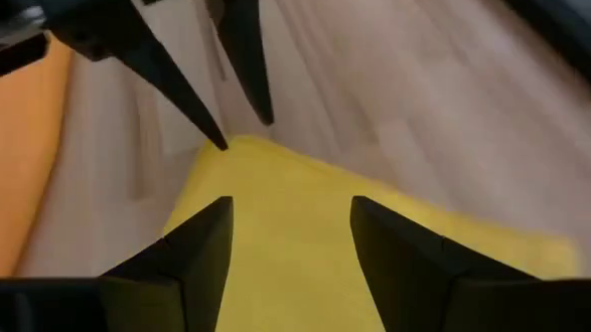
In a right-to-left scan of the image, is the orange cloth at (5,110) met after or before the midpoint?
after

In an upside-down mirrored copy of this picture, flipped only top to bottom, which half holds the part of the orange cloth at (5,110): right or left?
left

